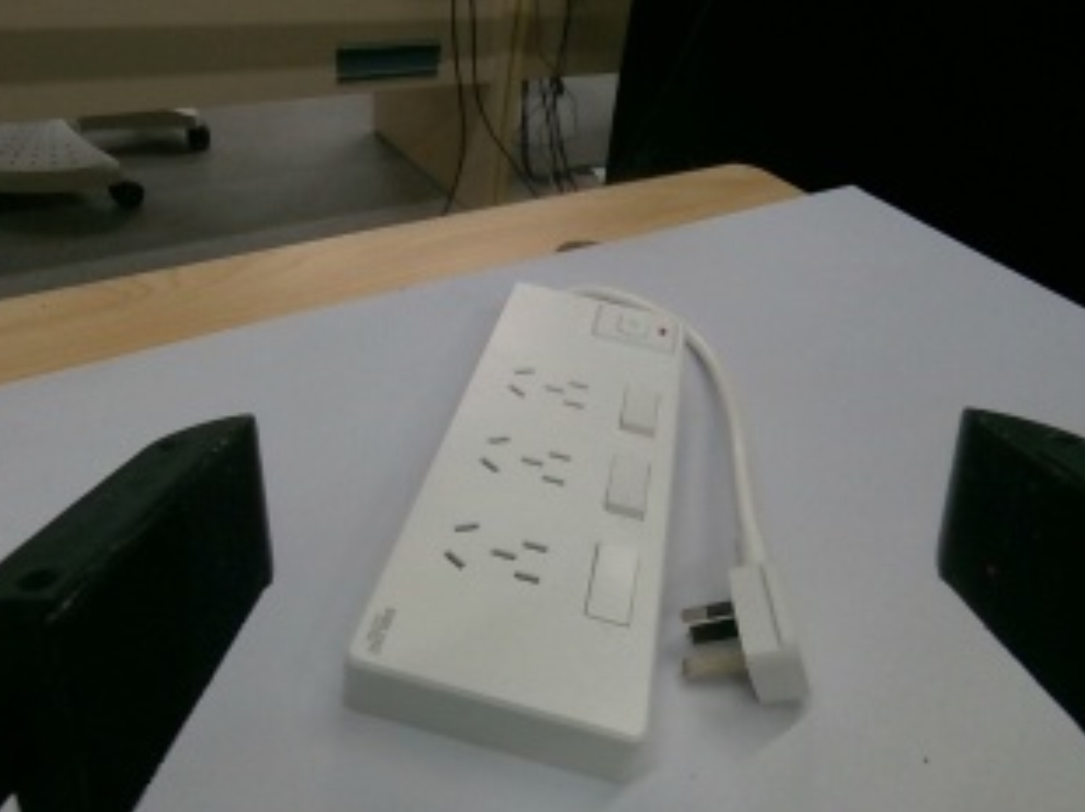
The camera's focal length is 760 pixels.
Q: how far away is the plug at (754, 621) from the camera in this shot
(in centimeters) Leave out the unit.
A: 22.7
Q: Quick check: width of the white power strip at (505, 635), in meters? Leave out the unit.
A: 0.083
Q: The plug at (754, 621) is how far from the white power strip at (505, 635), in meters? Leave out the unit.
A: 0.074
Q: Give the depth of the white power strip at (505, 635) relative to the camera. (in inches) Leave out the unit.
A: 8.6
